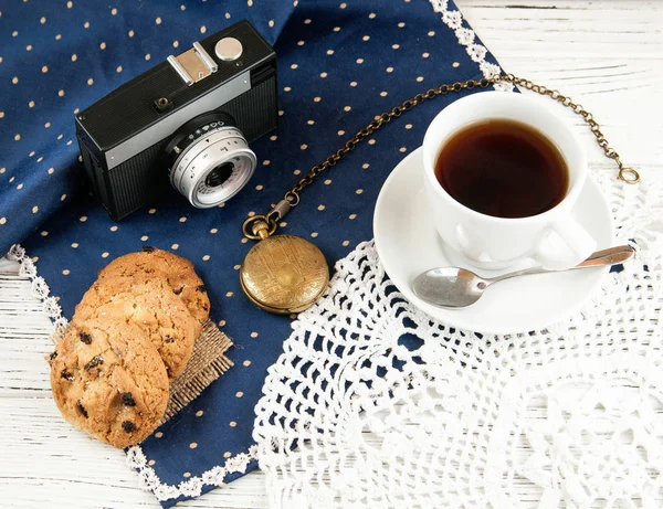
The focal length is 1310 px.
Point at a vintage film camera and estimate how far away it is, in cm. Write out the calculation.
Position in the image: (182, 125)
Endpoints: (92, 187), (275, 61)
Size in pixels = sqrt((275 - 92)**2 + (187 - 61)**2) = 222 px
True size ~ 13.0 cm
Distance from the camera = focal length * true size / size in pixels = 1310 * 13.0 / 222 = 76.7 cm
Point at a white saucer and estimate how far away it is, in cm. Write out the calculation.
Position in the image: (502, 298)
Endpoints: (374, 228), (590, 294)
Size in pixels = sqrt((590 - 374)**2 + (294 - 228)**2) = 226 px
True size ~ 13.0 cm
Distance from the camera = focal length * true size / size in pixels = 1310 * 13.0 / 226 = 75.4 cm
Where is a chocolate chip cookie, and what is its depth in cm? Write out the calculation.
Position in the image: (144, 314)
Endpoints: (92, 286), (195, 341)
Size in pixels = sqrt((195 - 92)**2 + (341 - 286)**2) = 117 px
True size ~ 6.6 cm
Distance from the camera = focal length * true size / size in pixels = 1310 * 6.6 / 117 = 73.9 cm
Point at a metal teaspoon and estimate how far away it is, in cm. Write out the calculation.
Position in the image: (474, 285)
Endpoints: (414, 294), (633, 252)
Size in pixels = sqrt((633 - 414)**2 + (294 - 252)**2) = 223 px
True size ~ 12.6 cm
Distance from the camera = focal length * true size / size in pixels = 1310 * 12.6 / 223 = 74.0 cm
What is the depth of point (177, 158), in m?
0.769
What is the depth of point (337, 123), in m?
0.841
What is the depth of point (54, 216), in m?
0.813
